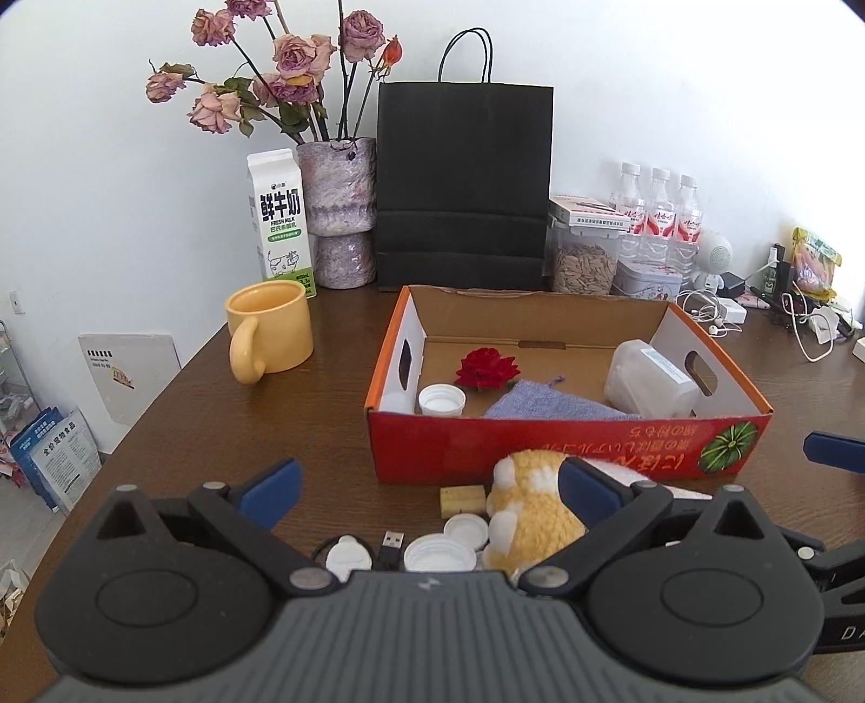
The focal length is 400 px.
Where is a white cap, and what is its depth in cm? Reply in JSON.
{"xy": [442, 399], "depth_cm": 35.6}
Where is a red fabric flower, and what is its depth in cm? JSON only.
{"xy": [487, 368], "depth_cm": 37.8}
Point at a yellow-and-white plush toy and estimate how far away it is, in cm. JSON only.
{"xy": [533, 514], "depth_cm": 19.6}
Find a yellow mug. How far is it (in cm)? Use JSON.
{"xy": [271, 330], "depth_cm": 39.7}
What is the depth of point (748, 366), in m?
0.435
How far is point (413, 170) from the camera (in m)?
0.535
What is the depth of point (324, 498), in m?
0.280
